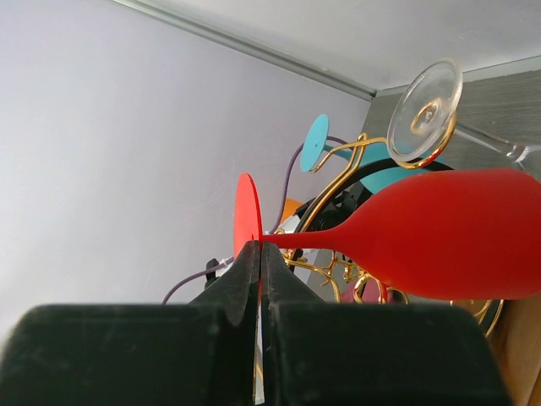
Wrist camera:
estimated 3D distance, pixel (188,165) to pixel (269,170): 22.1 cm
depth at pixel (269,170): 92.7 cm
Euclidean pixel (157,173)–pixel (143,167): 4.0 cm
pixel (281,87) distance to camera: 87.7 cm
